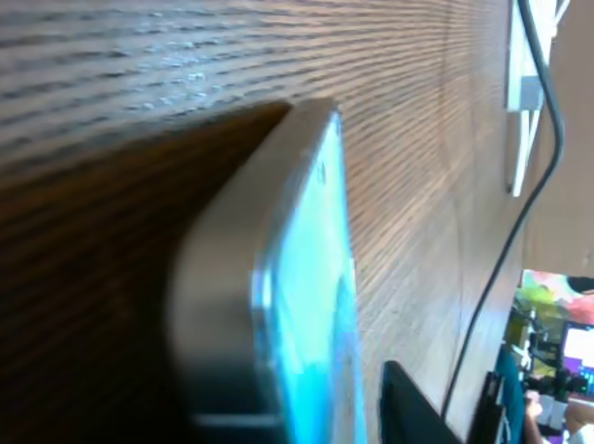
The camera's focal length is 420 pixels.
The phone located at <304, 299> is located 49 mm from the end effector's fingertips.
